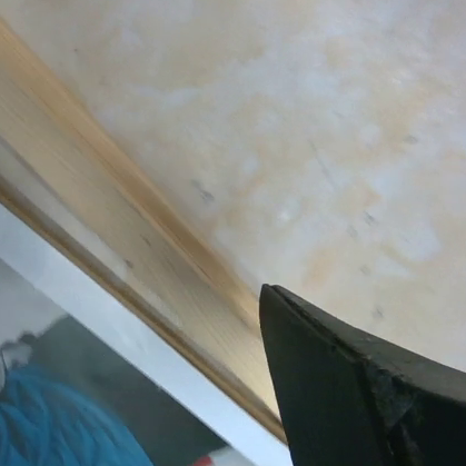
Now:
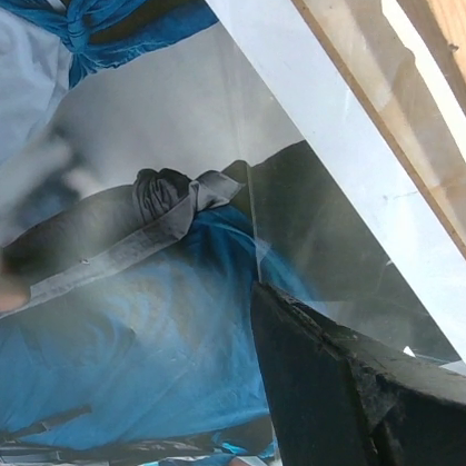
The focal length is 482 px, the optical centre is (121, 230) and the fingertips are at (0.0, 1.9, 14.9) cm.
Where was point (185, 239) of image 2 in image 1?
[4, 390]
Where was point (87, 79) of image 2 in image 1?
out of view
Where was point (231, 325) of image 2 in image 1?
[57, 444]
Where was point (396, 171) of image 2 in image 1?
[139, 323]
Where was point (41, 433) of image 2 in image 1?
out of view
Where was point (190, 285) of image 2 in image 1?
[17, 420]
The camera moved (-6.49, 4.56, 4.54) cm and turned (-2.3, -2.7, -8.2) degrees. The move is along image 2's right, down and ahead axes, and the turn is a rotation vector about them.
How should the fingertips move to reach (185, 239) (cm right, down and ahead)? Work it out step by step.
Same point in image 1: (4, 390)
Lens distortion: small
Without the rotation = (4, 390) rotated by (2.3, 2.7, 8.2) degrees = (9, 351)
Shift in x = 9 - 185 = -176 px
Pixels from centre = 9 - 121 = -112 px
Depth = (focal length * move right - pixels from centre * move ahead) / shift = (482 * (-6.49) - (-112) * 4.54) / (-176) = (-3128.18 - (-508.48)) / (-176) = -2619.7 / (-176) = 14.9 cm
Right of the camera = (x - centre x) * depth / focal length = (185 - 121) * 14.9 / 482 = 2.0 cm
Down from the camera = (y - centre y) * depth / focal length = (239 - 230) * 14.9 / 482 = 0.3 cm
Offset = (right, down, depth) - fingertips = (2.0, 0.3, 14.9) - (0.0, 1.9, 14.9) = (2.0, -1.6, 0.0) cm
Between the fingers? maybe
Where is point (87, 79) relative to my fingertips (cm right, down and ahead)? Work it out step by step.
Same point in image 1: out of view, so can't triangulate
Estimated depth: about 13.3 cm
Right of the camera = (x - centre x) * depth / focal length = (87 - 121) * 13.3 / 482 = -0.9 cm
Down from the camera = (y - centre y) * depth / focal length = (79 - 230) * 13.3 / 482 = -4.2 cm
Offset = (right, down, depth) - fingertips = (-0.9, -4.2, 13.3) - (0.0, 1.9, 14.9) = (-0.9, -6.1, -1.6) cm
Between the fingers? no
